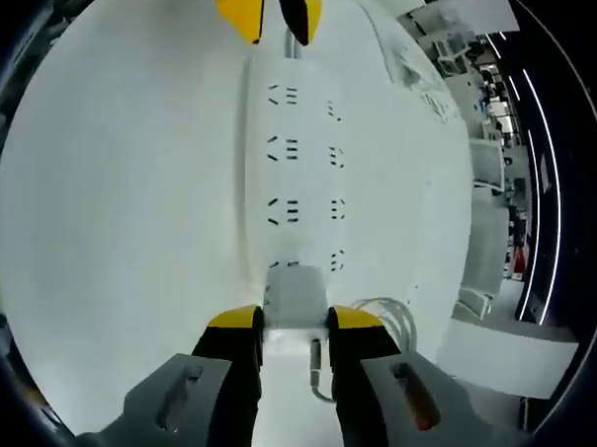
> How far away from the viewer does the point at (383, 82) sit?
260 millimeters.
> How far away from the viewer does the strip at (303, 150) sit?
152 millimeters.
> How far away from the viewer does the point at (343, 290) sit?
233 millimeters.
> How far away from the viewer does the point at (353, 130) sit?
222 millimeters.
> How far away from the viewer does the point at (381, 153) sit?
255 millimeters.
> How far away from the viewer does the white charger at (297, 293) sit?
118 millimeters.
